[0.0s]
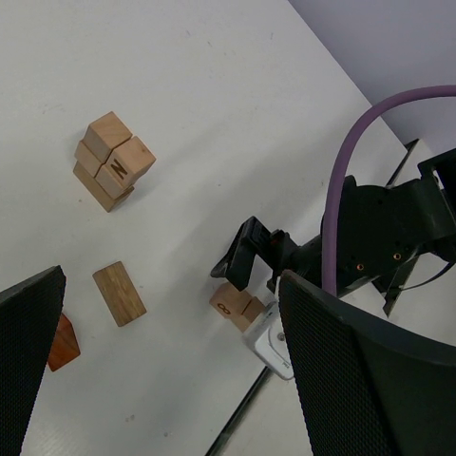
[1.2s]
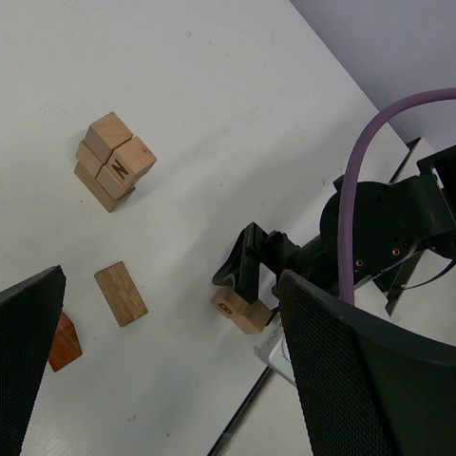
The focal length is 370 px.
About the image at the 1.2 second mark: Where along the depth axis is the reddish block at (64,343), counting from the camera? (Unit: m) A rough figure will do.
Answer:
Approx. 0.33 m
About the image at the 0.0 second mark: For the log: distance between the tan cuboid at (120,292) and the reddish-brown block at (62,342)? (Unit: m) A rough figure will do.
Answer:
Approx. 0.07 m
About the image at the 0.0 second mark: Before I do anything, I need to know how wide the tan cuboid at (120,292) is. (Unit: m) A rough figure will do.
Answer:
Approx. 0.03 m
